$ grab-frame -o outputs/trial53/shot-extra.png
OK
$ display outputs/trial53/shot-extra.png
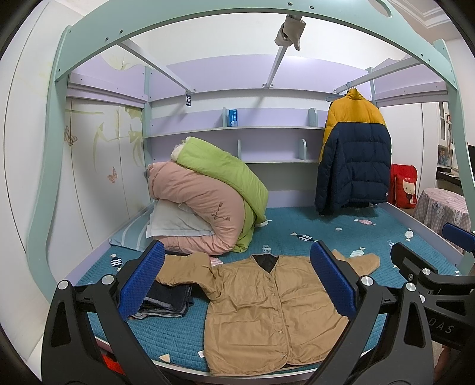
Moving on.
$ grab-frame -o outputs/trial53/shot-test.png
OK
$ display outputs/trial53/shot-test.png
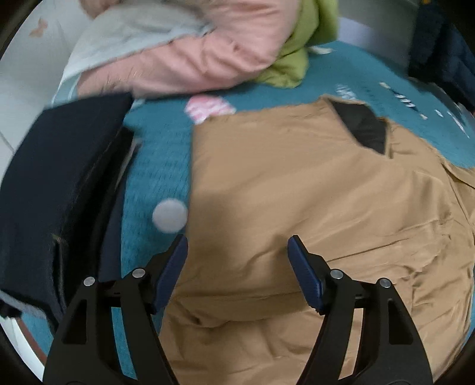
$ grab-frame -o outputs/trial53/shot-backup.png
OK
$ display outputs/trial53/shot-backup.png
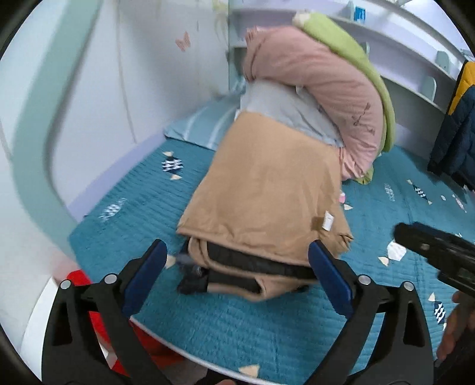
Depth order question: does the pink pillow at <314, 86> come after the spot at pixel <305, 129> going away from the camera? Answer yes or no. no
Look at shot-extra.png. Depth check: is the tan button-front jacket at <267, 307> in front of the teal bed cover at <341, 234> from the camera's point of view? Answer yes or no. yes
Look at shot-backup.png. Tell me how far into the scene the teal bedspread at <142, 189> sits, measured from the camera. 460 mm
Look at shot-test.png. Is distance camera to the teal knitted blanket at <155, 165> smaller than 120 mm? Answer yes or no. no
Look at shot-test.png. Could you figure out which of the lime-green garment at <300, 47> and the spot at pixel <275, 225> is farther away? the lime-green garment at <300, 47>
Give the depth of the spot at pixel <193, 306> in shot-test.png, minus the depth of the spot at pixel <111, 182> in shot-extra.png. -760 mm
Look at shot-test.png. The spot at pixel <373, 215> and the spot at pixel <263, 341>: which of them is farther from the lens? the spot at pixel <373, 215>
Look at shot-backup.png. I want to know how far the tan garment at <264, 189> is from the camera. 246 mm
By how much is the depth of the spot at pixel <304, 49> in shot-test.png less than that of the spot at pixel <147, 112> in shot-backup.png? 226 mm
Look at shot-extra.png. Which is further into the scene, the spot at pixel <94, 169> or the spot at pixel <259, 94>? the spot at pixel <259, 94>
